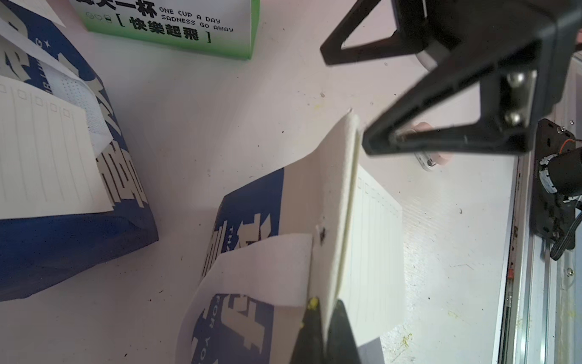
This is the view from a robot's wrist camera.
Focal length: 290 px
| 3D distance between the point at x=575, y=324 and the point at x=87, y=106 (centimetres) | 61 |
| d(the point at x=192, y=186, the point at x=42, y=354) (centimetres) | 18 |
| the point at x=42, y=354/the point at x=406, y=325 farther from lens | point at x=406, y=325 |
